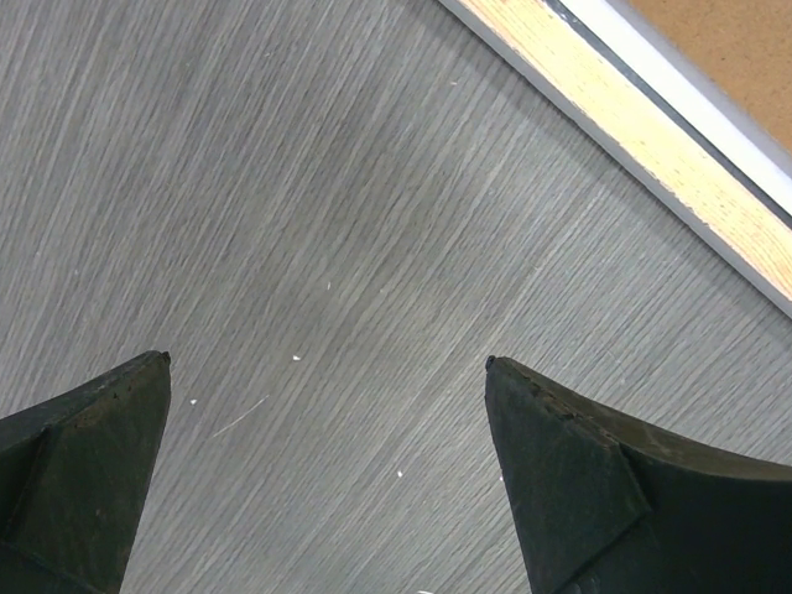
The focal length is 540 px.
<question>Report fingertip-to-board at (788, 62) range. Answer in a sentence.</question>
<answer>The separation between the fingertips and the board at (788, 62) measures 0.173 m.</answer>
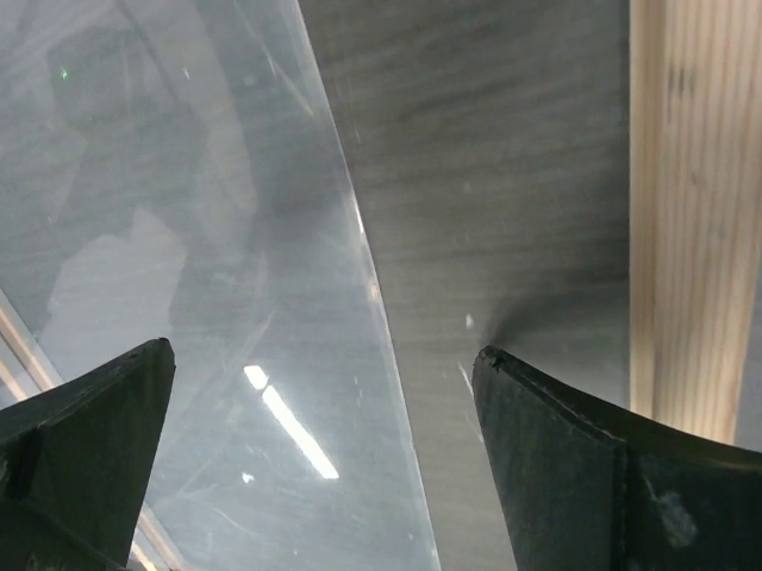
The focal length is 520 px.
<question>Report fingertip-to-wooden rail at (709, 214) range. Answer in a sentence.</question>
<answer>The separation between the fingertips and the wooden rail at (709, 214) measures 0.098 m.</answer>
